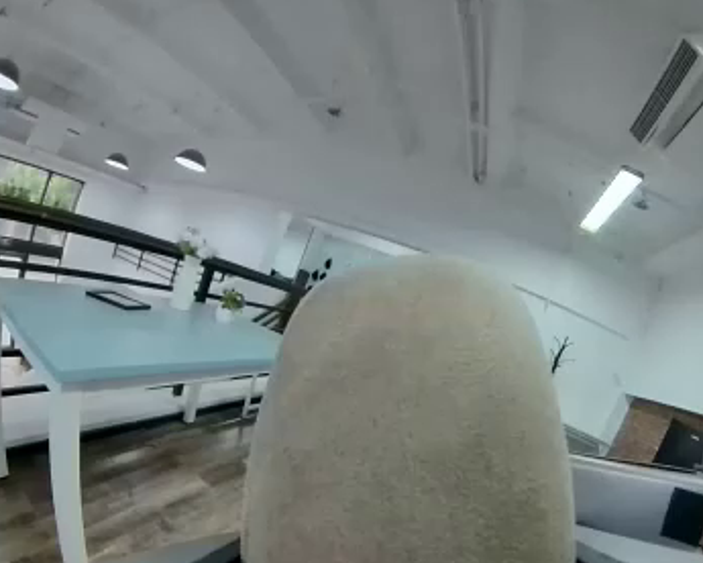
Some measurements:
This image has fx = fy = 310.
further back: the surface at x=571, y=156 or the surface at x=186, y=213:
The surface at x=186, y=213.
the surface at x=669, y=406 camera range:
2.1 m.
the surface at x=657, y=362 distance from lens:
2.6 m.
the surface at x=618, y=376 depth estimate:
3.1 m.
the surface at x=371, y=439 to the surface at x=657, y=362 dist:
4.5 m.
